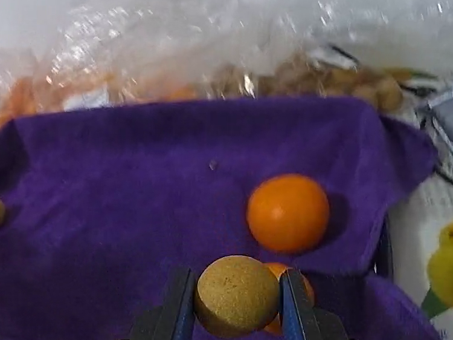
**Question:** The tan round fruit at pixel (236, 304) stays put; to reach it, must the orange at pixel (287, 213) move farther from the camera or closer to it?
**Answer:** closer

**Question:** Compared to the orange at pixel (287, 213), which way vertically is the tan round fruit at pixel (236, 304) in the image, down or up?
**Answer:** down

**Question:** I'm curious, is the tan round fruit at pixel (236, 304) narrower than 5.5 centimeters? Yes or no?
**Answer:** yes

